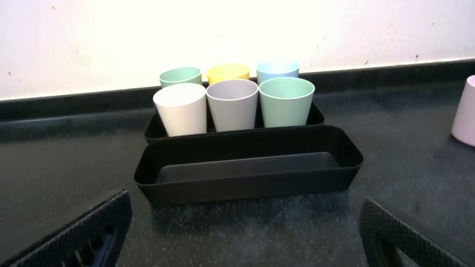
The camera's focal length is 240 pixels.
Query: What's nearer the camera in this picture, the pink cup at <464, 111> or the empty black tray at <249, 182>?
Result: I'd say the empty black tray.
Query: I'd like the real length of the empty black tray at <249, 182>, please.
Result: It comes to about 26.4 cm.
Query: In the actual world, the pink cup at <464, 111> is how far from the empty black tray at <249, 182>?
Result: About 32.6 cm, straight-line.
